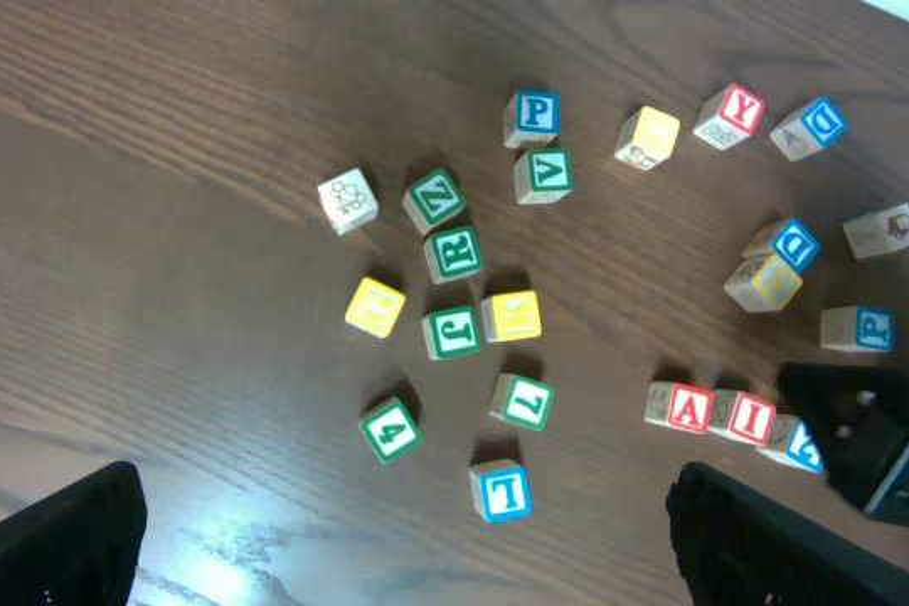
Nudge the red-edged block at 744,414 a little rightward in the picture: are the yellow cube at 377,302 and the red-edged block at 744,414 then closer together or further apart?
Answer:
Further apart
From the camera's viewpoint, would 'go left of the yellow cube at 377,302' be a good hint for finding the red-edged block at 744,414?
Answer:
No
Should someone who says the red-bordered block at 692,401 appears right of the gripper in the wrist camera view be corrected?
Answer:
No
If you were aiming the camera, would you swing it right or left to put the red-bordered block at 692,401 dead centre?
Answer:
Right
